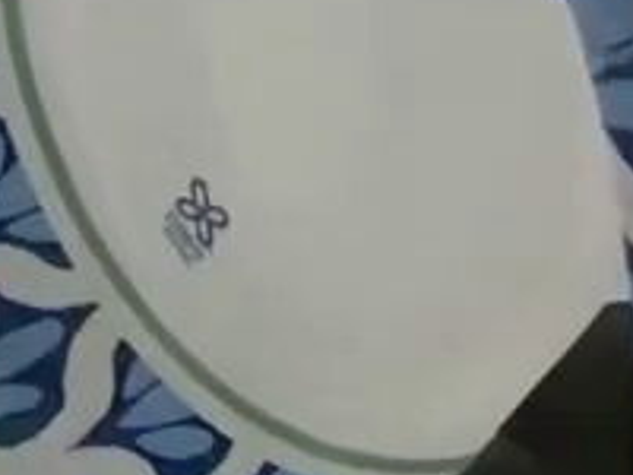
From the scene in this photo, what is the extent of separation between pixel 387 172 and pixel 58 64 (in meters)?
0.062

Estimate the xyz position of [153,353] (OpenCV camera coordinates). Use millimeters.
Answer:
(-26, 19, 184)

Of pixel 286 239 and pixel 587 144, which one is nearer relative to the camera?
pixel 587 144

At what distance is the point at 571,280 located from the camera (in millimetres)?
137

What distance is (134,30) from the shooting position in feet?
0.576

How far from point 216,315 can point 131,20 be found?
0.050 m

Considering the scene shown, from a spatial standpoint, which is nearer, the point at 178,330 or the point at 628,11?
the point at 628,11

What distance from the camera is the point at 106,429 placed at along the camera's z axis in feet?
0.595

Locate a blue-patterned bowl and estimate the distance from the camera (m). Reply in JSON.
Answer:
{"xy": [188, 74], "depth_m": 0.173}

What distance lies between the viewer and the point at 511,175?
14.0 cm

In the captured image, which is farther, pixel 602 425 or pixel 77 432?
pixel 77 432

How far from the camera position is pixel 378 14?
14.8cm

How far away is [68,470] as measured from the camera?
0.589 feet

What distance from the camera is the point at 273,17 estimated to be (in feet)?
0.525

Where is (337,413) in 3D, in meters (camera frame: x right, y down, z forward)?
(0.004, 0.028, 0.170)

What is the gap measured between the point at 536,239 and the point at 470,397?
2.8 cm

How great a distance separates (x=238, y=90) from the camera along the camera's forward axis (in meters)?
0.169
